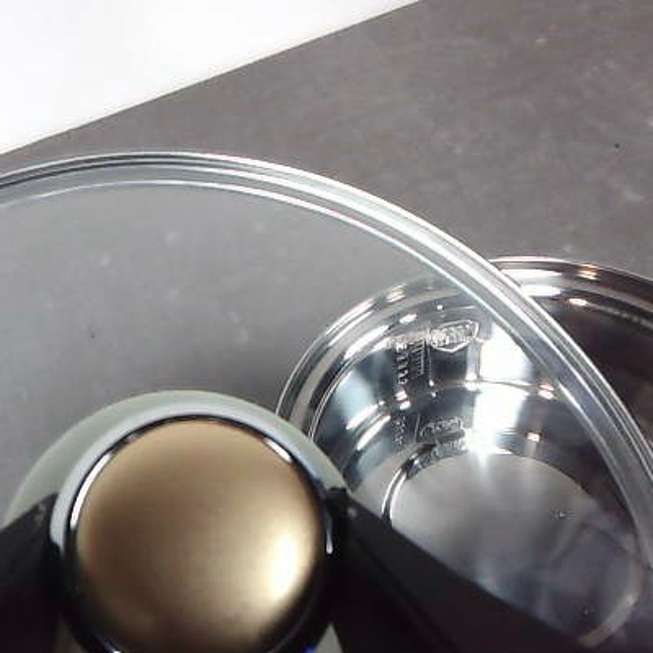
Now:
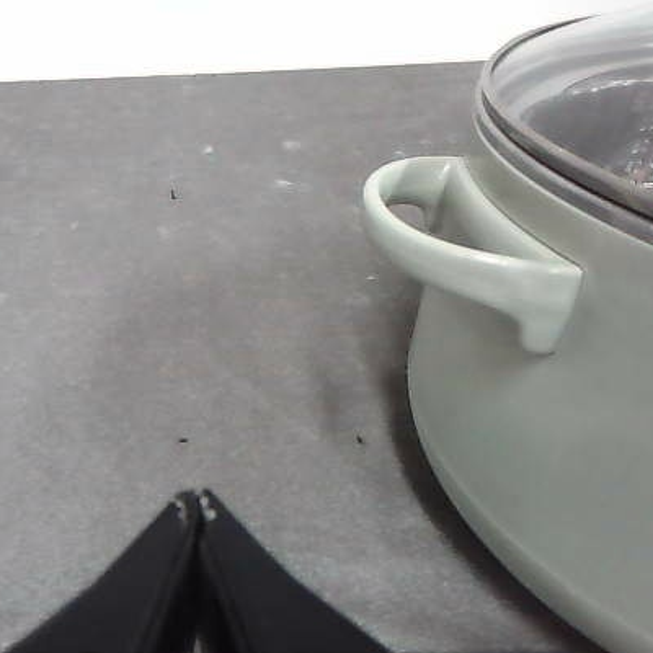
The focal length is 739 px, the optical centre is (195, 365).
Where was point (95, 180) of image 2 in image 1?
[26, 330]
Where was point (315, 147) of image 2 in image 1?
[193, 236]
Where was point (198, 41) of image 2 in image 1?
[63, 107]
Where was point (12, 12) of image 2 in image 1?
out of view
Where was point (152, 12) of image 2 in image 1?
[14, 98]
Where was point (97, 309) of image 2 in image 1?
hidden
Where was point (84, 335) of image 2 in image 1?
hidden
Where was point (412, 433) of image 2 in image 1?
hidden
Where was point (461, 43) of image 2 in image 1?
[297, 34]
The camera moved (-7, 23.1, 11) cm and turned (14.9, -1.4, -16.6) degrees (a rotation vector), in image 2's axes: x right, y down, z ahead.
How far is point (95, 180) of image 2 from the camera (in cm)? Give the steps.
Match in image 1: (26, 330)
Lens distortion: small
With the camera's turn undone = (26, 330) rotated by (-14.9, 1.4, 16.6) degrees = (32, 476)
Shift in y = 476 - 180 = 296 px
Pixels from centre = 476 - 365 = 111 px
Depth = (focal length * move down - pixels from centre * move ahead) / shift = (739 * 23.1 - 111 * 11) / 296 = (17070.9 - 1221) / 296 = 15849.9 / 296 = 53.5 cm
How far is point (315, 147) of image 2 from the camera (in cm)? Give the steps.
Match in image 1: (193, 236)
Lens distortion: small
With the camera's turn undone = (193, 236) rotated by (-14.9, 1.4, 16.6) degrees = (220, 434)
Shift in y = 434 - 147 = 287 px
Pixels from centre = 434 - 365 = 69 px
Depth = (focal length * move down - pixels from centre * move ahead) / shift = (739 * 23.1 - 69 * 11) / 287 = (17070.9 - 759) / 287 = 16311.9 / 287 = 56.8 cm
